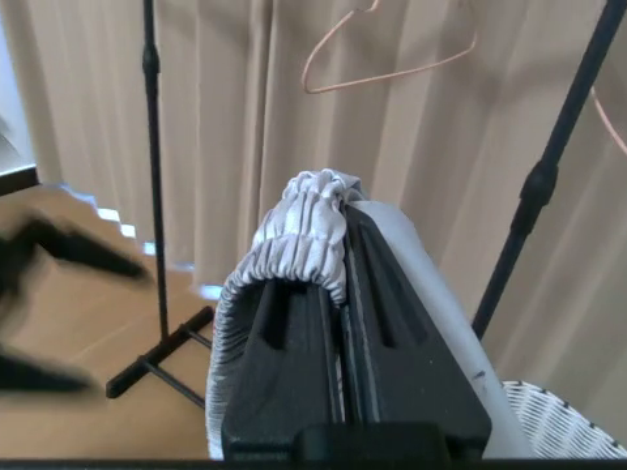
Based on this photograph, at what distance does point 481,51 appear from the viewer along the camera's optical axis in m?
0.682

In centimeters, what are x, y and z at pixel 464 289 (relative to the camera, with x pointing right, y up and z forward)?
(31.5, -11.3, 89.4)

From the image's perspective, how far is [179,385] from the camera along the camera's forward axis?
1.063 metres

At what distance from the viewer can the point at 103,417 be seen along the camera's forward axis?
3.225ft

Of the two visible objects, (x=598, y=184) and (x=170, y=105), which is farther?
(x=170, y=105)

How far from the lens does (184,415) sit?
3.302 feet

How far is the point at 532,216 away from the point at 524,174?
0.785 ft

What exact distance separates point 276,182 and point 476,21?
52.5 centimetres

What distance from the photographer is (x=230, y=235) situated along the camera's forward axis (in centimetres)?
119.7

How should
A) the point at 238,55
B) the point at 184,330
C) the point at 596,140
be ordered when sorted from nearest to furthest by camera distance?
the point at 596,140
the point at 238,55
the point at 184,330

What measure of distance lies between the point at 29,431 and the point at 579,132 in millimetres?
1265

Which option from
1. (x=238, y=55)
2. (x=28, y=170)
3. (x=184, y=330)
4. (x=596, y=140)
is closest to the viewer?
(x=596, y=140)

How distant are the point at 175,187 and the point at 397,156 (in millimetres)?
687

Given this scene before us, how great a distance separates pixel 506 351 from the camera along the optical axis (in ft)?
2.972

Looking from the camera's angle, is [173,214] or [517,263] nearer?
[517,263]

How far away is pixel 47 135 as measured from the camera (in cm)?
139.4

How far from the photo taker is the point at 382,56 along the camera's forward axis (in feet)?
2.525

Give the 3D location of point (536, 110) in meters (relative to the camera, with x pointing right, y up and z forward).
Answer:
(0.356, 0.200, 0.685)

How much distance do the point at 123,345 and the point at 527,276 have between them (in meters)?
1.023

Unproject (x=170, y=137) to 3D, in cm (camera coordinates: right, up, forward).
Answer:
(-38.5, 26.3, 112.5)

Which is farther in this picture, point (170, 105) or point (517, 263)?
point (170, 105)

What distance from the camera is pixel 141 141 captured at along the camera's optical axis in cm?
117.0

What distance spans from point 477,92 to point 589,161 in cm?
20.9
